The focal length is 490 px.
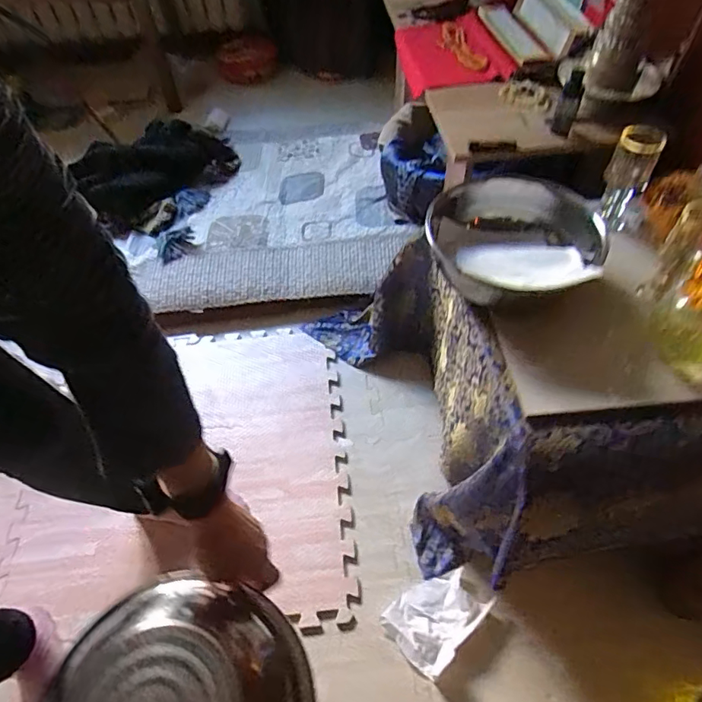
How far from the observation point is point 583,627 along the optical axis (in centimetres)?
74.4

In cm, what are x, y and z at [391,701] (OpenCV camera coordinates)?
(5.7, 49.4, 70.1)

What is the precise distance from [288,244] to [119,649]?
0.923 meters

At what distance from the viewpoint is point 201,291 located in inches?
43.48

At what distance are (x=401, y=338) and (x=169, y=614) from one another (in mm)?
759

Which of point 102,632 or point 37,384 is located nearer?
point 102,632

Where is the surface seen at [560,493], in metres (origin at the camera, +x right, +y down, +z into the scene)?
(0.253, 0.171, 0.594)

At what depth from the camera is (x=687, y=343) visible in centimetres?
59.8

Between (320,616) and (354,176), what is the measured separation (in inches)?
41.13

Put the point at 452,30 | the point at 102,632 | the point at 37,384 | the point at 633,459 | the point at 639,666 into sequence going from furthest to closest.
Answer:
the point at 452,30
the point at 639,666
the point at 633,459
the point at 37,384
the point at 102,632

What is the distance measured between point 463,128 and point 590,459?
615mm

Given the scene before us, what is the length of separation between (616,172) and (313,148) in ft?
2.868

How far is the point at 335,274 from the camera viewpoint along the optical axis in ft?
3.671

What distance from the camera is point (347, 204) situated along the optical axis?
1.258 m

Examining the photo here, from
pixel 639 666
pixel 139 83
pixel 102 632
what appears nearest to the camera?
pixel 102 632

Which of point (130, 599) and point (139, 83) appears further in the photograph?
point (139, 83)

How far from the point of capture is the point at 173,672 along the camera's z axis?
40.6 centimetres

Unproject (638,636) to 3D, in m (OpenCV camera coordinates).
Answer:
(0.415, 0.411, 0.714)

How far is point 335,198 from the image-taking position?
1285 millimetres

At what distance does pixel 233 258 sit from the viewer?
116.2cm

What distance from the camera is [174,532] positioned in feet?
2.726

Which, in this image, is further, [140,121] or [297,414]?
[140,121]

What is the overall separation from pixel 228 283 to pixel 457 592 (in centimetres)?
76.5
